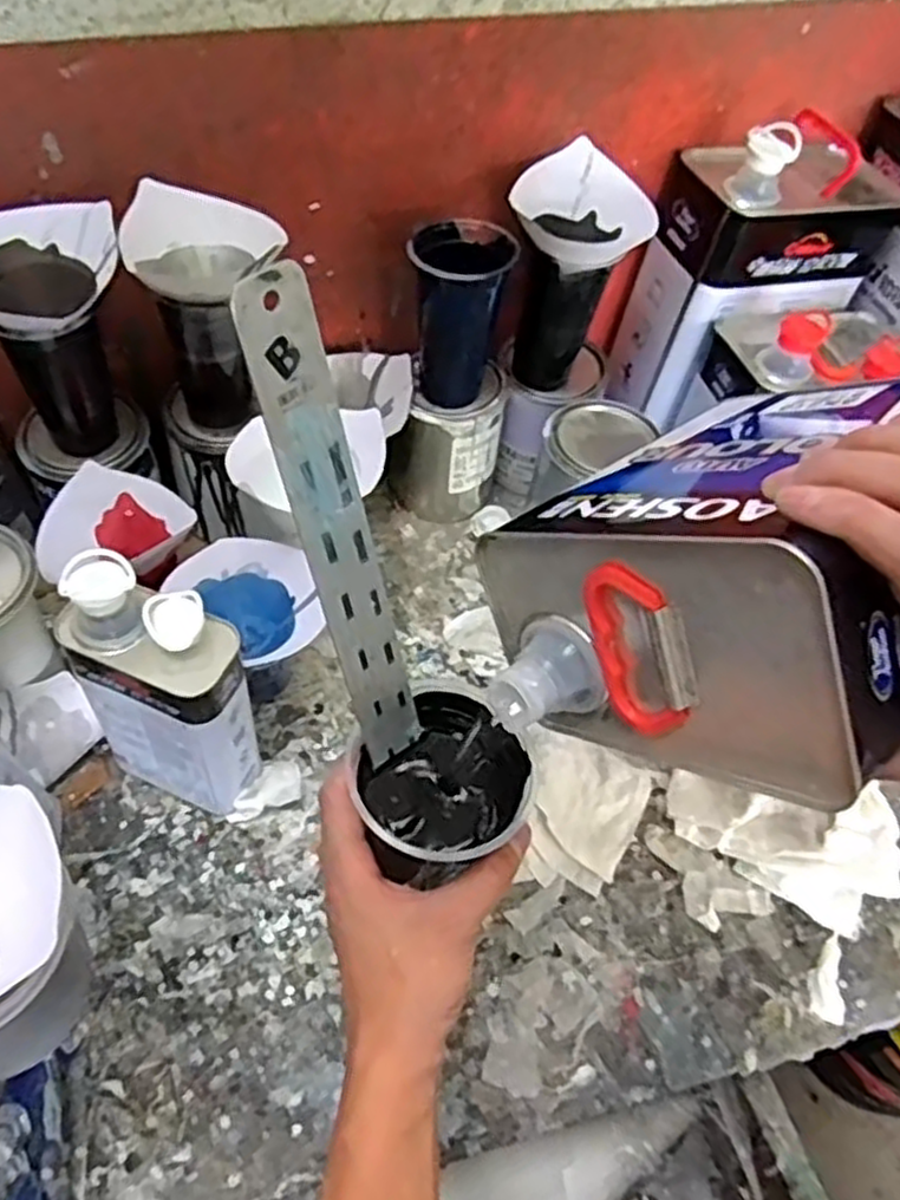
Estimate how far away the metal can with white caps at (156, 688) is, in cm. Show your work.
Opposite edges: (53, 629), (261, 763)
Physical size ≈ 17.4 cm
Size in pixels = √((261 - 53)² + (763 - 629)²) = 247 px
Focal length ≈ 850 px
Distance = focal length · physical size / size in pixels = 850 · 17.4 / 247 = 59.9 cm
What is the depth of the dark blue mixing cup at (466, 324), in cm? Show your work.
Opposite edges: (480, 220), (428, 403)
Physical size ≈ 16.3 cm
Size in pixels = √((480 - 428)² + (403 - 220)²) = 190 px
Distance = focal length · physical size / size in pixels = 850 · 16.3 / 190 = 72.9 cm
